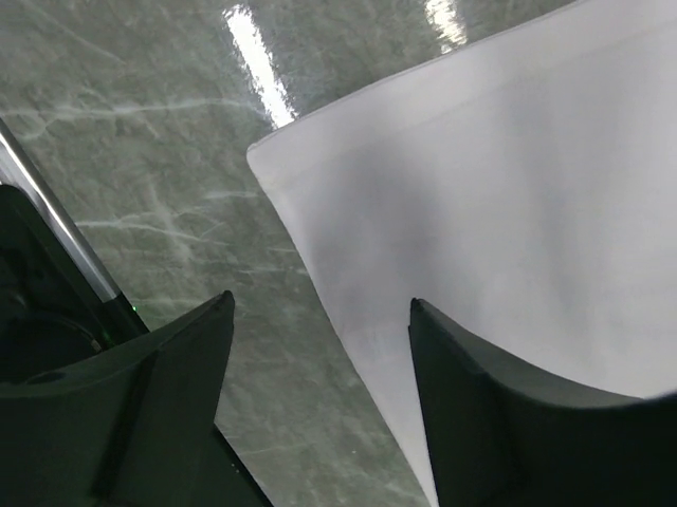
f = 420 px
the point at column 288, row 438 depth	27.8 centimetres.
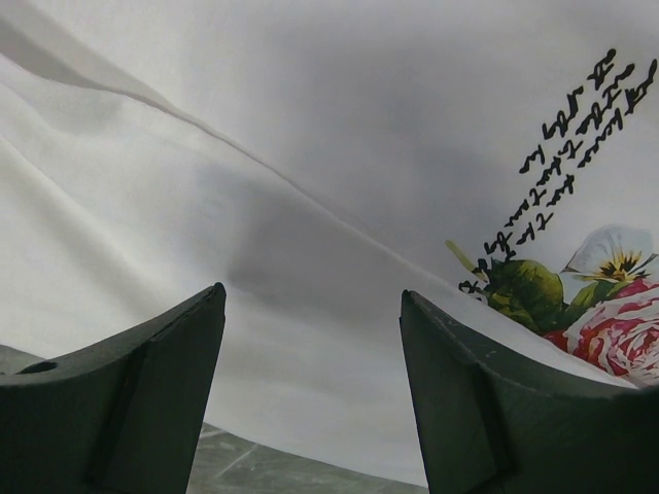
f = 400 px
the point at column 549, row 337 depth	18.5 centimetres.
